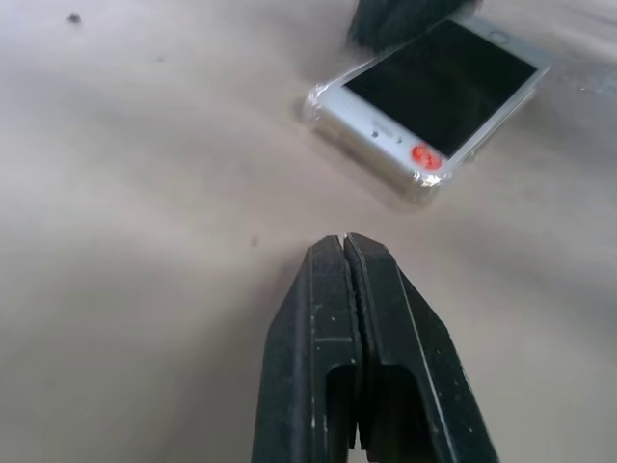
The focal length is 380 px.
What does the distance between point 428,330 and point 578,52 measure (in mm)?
255

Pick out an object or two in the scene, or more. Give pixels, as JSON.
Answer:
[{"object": "clear plastic phone case", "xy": [324, 115]}]

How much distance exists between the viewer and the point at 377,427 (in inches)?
2.40

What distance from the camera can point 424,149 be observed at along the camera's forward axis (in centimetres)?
13.9

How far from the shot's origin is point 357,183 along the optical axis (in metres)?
0.13

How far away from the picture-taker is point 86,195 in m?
0.11

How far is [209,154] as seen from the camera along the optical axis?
125 millimetres

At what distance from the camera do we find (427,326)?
0.06 meters

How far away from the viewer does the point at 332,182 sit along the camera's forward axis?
0.422 feet

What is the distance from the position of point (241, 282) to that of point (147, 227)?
0.102 feet

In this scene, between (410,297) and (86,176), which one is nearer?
(410,297)

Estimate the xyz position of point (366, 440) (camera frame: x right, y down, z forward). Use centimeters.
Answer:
(1.0, 3.5, 6.4)

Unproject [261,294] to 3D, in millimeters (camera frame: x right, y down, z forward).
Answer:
(-12, 16, 98)

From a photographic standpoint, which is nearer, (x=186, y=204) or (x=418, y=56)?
(x=186, y=204)

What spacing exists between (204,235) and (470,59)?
15.1cm

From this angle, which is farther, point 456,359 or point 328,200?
point 328,200

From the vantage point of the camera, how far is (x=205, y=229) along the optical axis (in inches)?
4.26

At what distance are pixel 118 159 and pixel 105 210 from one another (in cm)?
1.9
